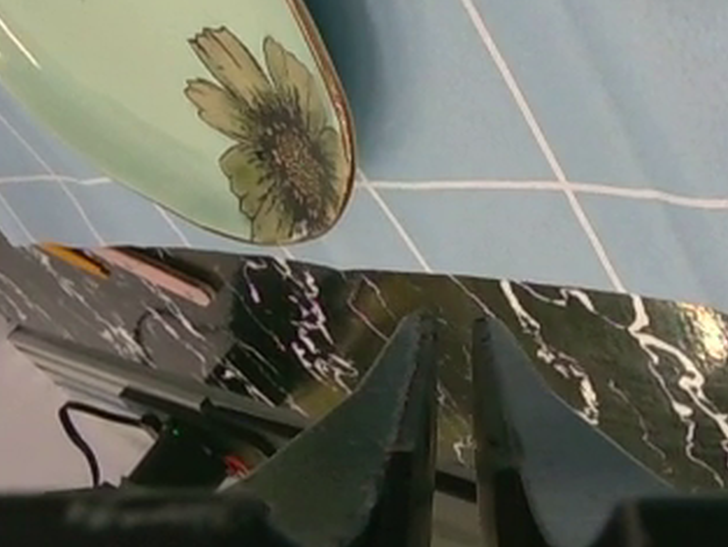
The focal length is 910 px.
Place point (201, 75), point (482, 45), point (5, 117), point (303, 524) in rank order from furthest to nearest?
point (5, 117)
point (201, 75)
point (482, 45)
point (303, 524)

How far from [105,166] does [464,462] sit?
23.5 cm

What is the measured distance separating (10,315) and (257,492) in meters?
0.837

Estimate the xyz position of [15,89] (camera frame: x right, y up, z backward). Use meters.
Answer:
(-0.138, 0.074, -0.373)

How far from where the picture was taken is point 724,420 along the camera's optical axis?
0.304 metres

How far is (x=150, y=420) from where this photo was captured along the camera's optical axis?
0.792 m

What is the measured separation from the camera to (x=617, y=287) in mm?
279

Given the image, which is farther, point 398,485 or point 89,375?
point 89,375

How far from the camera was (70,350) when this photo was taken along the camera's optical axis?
83.1cm

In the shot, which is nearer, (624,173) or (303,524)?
(303,524)

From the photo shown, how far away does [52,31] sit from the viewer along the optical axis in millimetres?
343

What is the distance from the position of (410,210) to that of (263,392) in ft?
0.992

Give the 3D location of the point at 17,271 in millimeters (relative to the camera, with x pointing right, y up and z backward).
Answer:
(-258, 3, -715)

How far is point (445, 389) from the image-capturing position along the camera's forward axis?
421mm

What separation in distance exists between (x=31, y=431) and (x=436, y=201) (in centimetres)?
80.8

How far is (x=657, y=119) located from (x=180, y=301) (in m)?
0.378

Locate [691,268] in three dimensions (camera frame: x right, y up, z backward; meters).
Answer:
(0.092, 0.001, -0.249)

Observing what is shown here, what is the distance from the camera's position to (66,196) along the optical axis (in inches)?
20.11

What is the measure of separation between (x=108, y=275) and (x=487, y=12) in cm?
42.0

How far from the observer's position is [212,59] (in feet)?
0.975

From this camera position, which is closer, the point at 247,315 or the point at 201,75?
the point at 201,75

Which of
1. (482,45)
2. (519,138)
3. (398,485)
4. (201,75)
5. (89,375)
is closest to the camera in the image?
(398,485)

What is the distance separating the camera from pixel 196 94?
32.1 centimetres
